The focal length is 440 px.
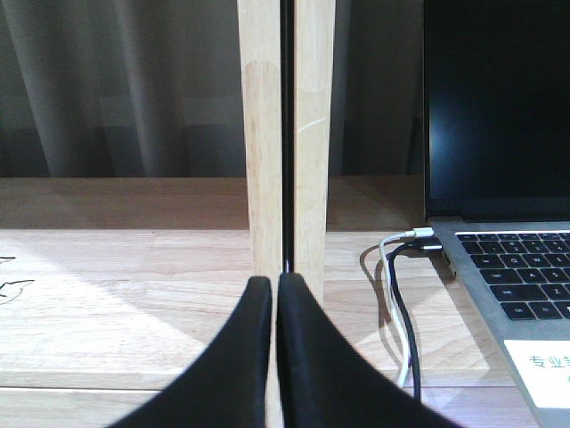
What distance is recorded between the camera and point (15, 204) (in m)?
0.505

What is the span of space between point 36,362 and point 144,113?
38.0 cm

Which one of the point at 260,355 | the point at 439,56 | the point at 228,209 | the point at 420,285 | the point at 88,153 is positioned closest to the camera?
the point at 260,355

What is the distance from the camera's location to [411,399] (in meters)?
0.064

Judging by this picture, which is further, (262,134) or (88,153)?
(88,153)

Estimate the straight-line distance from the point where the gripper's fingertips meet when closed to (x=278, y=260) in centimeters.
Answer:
12.9

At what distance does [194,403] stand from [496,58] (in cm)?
45.0

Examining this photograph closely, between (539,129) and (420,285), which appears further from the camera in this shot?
(539,129)

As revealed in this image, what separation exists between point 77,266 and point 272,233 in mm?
239

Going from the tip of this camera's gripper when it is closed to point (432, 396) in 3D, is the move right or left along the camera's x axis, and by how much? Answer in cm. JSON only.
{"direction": "right", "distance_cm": 10.5}

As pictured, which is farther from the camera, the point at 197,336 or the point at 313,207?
the point at 197,336

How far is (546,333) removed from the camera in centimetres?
30.4

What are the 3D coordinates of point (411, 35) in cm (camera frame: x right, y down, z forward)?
(16.9, -19.8, 55.2)

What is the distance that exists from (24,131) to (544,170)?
662 millimetres

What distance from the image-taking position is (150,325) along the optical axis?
13.09 inches

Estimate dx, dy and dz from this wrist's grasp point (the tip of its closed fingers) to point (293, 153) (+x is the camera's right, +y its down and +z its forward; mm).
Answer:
(9, -51, 107)

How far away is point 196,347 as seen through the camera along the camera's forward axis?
31.3 cm

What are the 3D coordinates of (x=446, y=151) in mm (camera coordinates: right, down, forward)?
(167, -42, 432)

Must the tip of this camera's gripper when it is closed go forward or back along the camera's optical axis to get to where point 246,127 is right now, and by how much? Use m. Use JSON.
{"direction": "forward", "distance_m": 0.090}

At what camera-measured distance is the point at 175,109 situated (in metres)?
0.615

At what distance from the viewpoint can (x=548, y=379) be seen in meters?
0.272

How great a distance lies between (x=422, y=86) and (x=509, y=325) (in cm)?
23.1

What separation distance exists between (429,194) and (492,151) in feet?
0.236

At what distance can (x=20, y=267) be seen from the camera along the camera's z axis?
15.68 inches

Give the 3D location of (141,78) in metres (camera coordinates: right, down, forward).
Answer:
(-0.177, -0.153, 0.585)

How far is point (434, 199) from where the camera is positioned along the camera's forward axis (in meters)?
0.435

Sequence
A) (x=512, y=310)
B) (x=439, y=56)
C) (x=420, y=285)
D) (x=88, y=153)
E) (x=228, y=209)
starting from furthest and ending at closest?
(x=88, y=153)
(x=228, y=209)
(x=439, y=56)
(x=420, y=285)
(x=512, y=310)
